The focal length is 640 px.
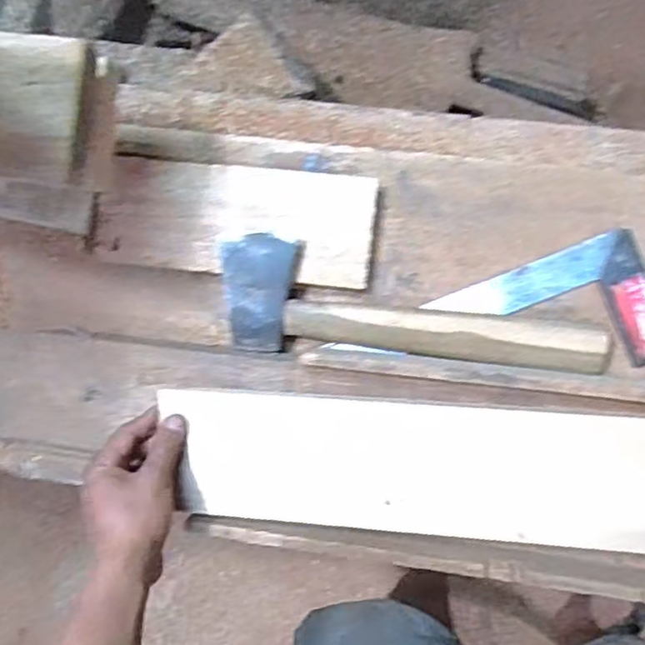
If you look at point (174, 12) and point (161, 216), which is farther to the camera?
point (174, 12)

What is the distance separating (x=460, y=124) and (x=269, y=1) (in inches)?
29.61

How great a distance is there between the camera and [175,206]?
25.20 inches

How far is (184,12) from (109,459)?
0.85 meters

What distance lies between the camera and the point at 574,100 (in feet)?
3.84

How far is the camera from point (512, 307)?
23.62 inches

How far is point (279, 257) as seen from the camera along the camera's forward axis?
59.8cm

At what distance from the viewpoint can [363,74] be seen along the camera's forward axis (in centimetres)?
104.3

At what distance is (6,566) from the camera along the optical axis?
1379 mm

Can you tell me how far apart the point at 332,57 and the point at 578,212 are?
60.7 cm

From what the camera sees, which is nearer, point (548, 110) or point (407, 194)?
point (407, 194)

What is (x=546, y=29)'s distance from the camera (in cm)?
146.7

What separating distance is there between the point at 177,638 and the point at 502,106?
3.883 ft

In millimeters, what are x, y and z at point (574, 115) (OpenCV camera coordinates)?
(452, -372, 1155)

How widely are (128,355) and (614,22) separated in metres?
1.39

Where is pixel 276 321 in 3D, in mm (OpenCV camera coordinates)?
(-44, -1, 611)

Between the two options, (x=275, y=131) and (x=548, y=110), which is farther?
(x=548, y=110)

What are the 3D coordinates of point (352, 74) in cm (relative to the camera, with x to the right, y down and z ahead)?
(4.9, -40.1, 104.1)

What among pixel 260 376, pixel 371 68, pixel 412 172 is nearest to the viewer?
pixel 260 376

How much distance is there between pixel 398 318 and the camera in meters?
0.58

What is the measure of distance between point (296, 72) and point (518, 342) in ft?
1.50

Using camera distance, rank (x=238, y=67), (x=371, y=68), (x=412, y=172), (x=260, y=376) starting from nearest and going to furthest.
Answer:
(x=260, y=376), (x=412, y=172), (x=238, y=67), (x=371, y=68)

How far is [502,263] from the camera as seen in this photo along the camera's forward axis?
616 millimetres
